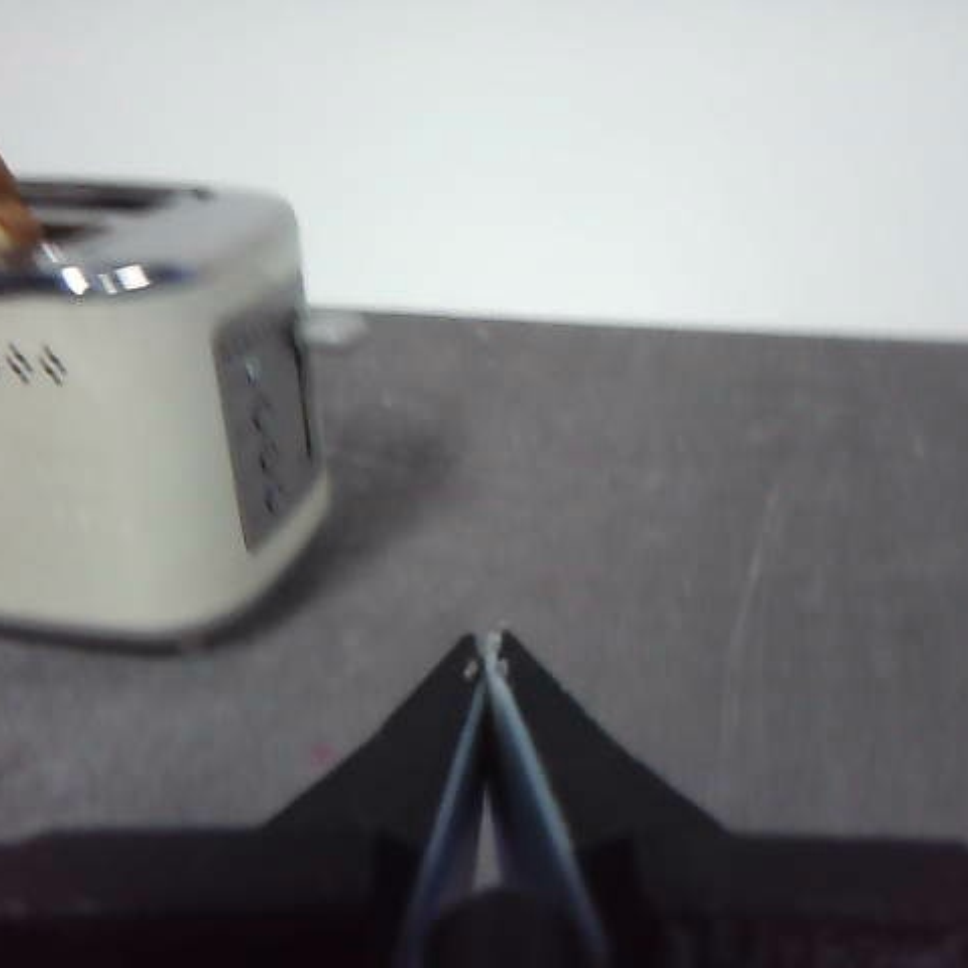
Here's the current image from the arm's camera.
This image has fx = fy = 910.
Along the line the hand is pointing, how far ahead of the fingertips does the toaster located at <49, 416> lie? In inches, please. roughly 8.7 inches
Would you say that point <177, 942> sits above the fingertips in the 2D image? no
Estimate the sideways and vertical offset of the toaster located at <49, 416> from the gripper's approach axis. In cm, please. left 16.4 centimeters, then down 2.9 centimeters
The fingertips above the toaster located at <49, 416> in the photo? no
